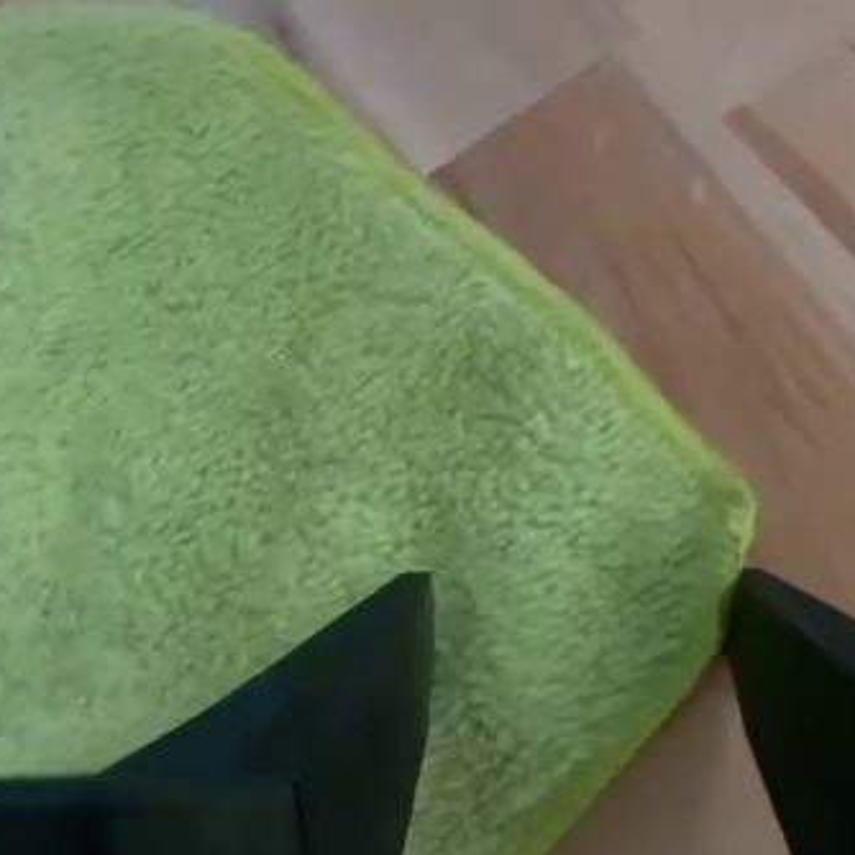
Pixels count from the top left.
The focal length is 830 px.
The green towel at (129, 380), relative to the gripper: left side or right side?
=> Left
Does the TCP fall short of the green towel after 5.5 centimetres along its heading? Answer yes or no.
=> No
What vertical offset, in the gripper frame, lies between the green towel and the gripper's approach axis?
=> Up 2.2 centimetres
